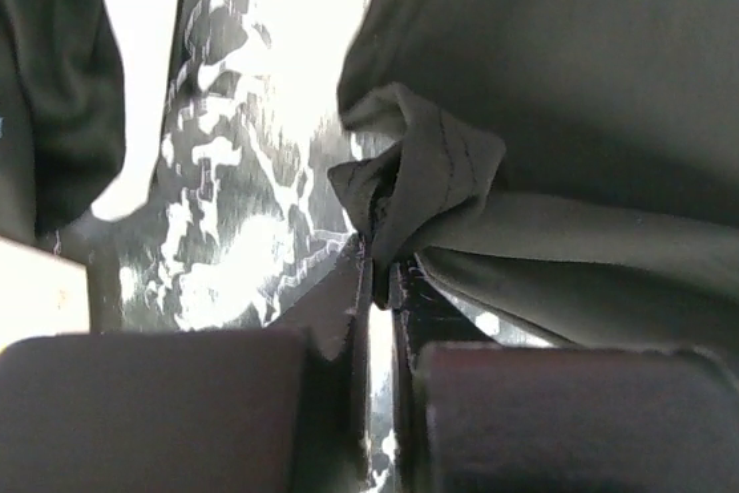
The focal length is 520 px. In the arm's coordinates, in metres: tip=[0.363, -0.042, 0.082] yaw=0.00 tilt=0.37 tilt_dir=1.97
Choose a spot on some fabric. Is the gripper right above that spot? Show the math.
Fabric: at (604, 17)
Going straight down, the gripper lands at: (384, 250)
Gap right in the image ≈ 0.062 m
Gap up in the image ≈ 0.054 m
Image right, in the arm's axes = (cos(yaw), sin(yaw)) = (cos(0.00), sin(0.00)) = (1.000, 0.000)
Image up, in the arm's axes = (-sin(yaw), cos(yaw)) = (0.000, 1.000)
Move = gap right * image right + gap up * image up = 0.062 * (1.000, 0.000) + 0.054 * (0.000, 1.000) = (0.062, 0.054) m
Target = tip + move = (0.363, -0.042) + (0.062, 0.054) = (0.425, 0.012) m
Length of the move = sqrt(0.062^2 + 0.054^2) = 0.082 m
Lined up (within 0.02 m)? 0.082 >= 0.02, so no
